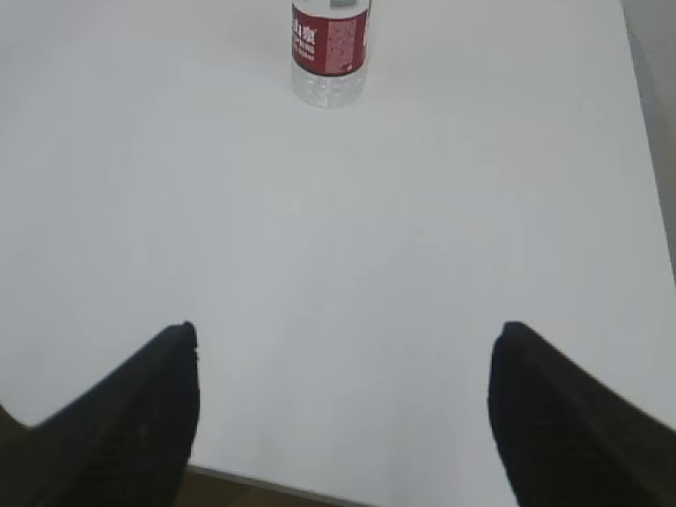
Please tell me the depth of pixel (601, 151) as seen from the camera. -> 49.1 centimeters
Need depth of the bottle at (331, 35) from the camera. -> 42.4 centimeters
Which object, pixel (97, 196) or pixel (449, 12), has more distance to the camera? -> Pixel (449, 12)
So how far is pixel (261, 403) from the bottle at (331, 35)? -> 27.0 centimeters
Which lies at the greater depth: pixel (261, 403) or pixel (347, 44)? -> Pixel (347, 44)
